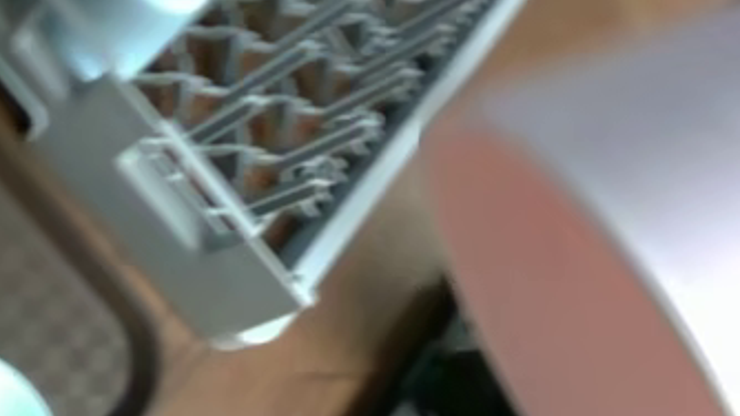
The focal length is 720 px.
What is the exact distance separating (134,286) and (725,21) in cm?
34.7

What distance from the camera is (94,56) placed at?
29.1cm

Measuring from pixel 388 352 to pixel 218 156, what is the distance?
0.190 meters

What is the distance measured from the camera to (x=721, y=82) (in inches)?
2.88

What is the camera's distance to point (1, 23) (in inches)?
11.92

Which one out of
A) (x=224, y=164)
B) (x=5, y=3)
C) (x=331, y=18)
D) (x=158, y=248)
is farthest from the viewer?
(x=331, y=18)

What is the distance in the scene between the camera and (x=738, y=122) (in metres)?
0.070

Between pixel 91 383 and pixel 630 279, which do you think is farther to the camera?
pixel 91 383

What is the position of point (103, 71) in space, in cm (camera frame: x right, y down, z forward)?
(-11.4, -5.8, 29.5)

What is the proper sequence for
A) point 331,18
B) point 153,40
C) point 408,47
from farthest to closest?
point 408,47
point 331,18
point 153,40

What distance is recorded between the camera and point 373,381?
0.496 metres

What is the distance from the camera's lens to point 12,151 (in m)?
0.346

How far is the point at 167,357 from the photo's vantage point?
1.280ft

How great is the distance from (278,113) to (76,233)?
0.155 meters

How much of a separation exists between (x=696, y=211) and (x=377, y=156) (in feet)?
1.452

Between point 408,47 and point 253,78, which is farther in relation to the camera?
point 408,47

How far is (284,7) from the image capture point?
1.575 feet

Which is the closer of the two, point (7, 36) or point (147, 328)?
point (7, 36)

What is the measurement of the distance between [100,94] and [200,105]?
0.125 metres

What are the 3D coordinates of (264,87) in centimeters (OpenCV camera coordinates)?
(-6.8, -7.6, 45.7)

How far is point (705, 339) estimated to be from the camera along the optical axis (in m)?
0.062

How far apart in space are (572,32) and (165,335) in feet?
1.821

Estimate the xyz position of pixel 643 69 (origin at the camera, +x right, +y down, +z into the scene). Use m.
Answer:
(0.026, -0.013, 0.075)
